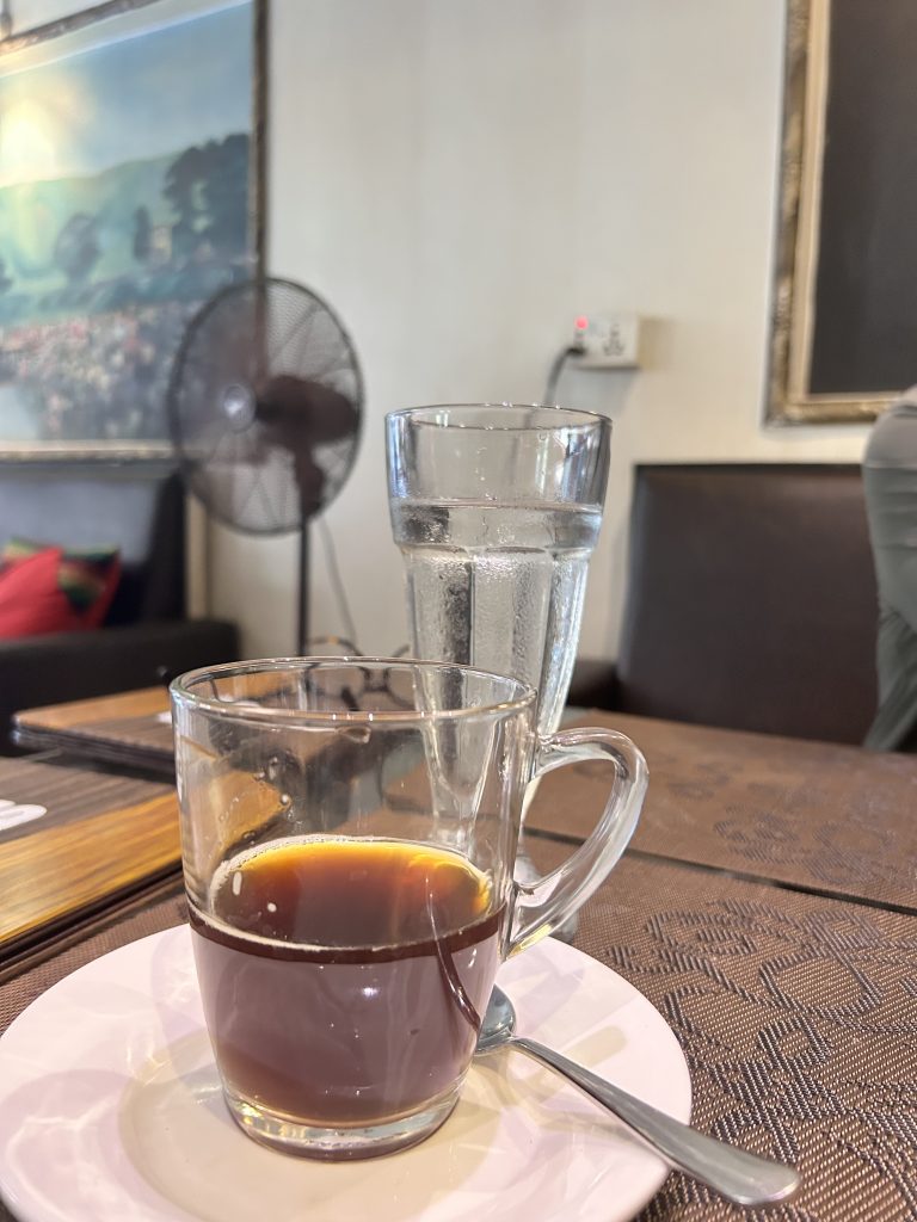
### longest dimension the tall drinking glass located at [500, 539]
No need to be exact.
I'd guess 13 centimetres.

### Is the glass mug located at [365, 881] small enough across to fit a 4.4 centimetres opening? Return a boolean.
false

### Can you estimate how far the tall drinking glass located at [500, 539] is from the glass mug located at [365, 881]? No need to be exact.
Approximately 9 centimetres.

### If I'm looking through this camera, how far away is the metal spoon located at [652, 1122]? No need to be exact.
Depth: 24 centimetres.

